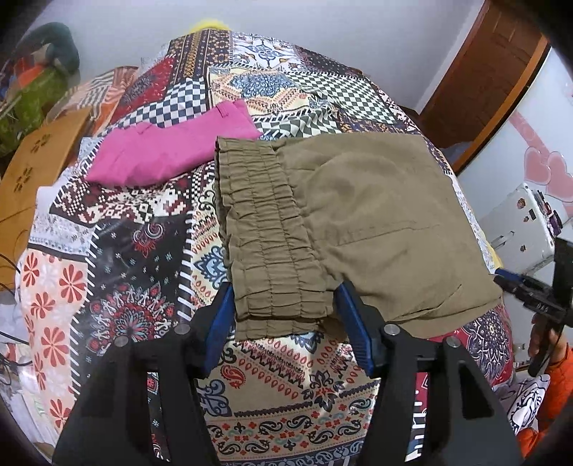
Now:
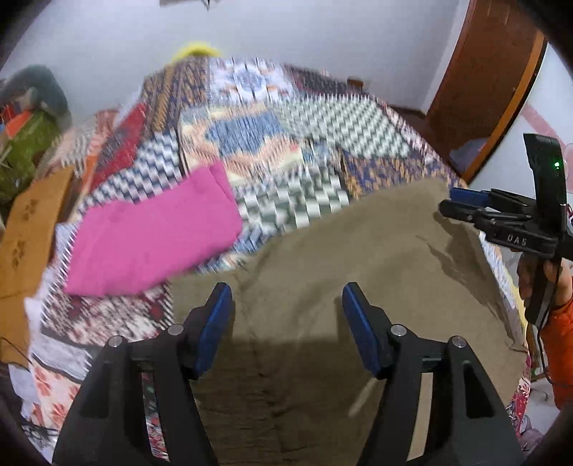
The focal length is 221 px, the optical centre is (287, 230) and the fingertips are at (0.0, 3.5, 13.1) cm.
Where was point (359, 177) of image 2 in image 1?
[351, 126]
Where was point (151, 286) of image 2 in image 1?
[174, 174]
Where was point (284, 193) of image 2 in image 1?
[293, 122]
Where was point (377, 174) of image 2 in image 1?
[366, 127]
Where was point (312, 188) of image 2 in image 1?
[315, 121]
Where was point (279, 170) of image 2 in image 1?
[289, 109]
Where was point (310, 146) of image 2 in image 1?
[315, 99]
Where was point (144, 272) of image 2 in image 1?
[170, 165]
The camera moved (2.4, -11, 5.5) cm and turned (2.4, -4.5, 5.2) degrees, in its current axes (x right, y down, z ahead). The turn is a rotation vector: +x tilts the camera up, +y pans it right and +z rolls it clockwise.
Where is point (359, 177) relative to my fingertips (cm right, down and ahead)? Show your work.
In image 1: (351, 126)
Lens distortion: too large to triangulate
Depth ≈ 29.5 cm
Right of the camera ≈ 10.1 cm
Down from the camera ≈ -7.5 cm
From the fingertips = (right, down, depth) − fingertips = (10.1, -7.5, 29.5) − (0.0, 3.5, 13.1) = (10.1, -11.0, 16.4) cm
If I closed now, would that point be between the fingertips? no
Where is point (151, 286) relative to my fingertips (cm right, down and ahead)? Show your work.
In image 1: (174, 174)
Lens distortion: too large to triangulate
Depth ≈ 19.8 cm
Right of the camera ≈ -14.6 cm
Down from the camera ≈ 6.0 cm
From the fingertips = (right, down, depth) − fingertips = (-14.6, 6.0, 19.8) − (0.0, 3.5, 13.1) = (-14.6, 2.5, 6.7) cm
If I closed now, would that point be between the fingertips? no
